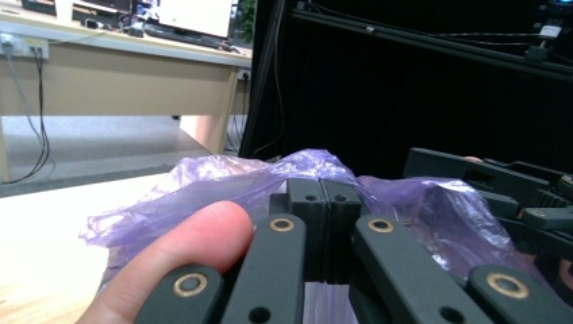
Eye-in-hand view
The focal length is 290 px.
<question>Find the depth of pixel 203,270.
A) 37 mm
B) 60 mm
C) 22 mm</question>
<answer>B</answer>
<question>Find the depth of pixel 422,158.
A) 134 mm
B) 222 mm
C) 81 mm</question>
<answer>B</answer>
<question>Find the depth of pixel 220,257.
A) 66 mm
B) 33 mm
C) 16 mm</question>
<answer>A</answer>
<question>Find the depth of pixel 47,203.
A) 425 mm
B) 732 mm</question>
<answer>A</answer>
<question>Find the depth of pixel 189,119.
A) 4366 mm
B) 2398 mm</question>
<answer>B</answer>
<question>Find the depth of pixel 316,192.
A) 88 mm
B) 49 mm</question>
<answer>A</answer>
